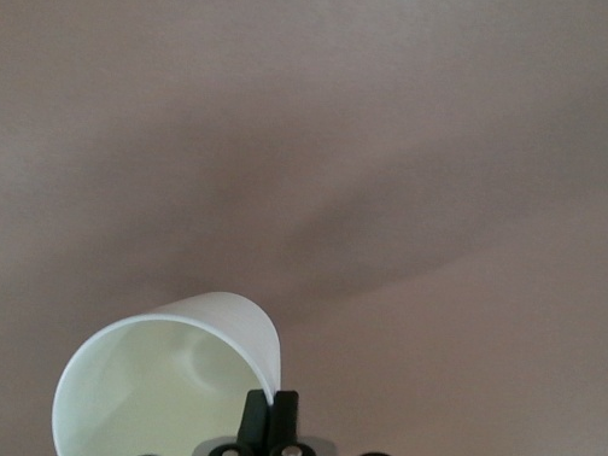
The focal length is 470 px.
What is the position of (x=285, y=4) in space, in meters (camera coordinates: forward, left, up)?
(0.246, 0.010, 0.116)

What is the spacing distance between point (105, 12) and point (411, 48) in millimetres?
163

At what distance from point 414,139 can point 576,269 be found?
5.42 inches

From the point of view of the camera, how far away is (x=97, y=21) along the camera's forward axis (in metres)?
0.247

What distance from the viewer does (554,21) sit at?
0.250m

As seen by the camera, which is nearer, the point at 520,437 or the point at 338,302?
the point at 338,302

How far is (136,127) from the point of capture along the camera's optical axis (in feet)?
0.867

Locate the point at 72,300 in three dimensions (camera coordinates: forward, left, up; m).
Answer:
(0.297, 0.149, -0.047)

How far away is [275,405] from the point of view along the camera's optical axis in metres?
0.144

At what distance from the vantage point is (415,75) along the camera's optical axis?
0.846 ft

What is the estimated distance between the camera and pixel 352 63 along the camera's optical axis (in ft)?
0.838

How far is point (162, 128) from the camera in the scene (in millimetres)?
265

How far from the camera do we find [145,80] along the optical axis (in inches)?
10.10

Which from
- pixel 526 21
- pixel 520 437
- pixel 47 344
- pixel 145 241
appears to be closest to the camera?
pixel 526 21

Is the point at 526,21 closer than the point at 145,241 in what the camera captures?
Yes

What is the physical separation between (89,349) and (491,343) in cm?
25.5

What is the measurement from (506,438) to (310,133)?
0.869 ft

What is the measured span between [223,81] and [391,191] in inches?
4.48

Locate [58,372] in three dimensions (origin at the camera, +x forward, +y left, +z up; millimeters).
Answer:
(314, 168, -99)

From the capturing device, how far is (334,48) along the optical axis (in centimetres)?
25.3

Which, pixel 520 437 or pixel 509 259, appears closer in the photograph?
pixel 509 259

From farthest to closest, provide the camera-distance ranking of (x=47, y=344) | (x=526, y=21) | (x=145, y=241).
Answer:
(x=47, y=344)
(x=145, y=241)
(x=526, y=21)

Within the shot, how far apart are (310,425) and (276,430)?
22.0cm
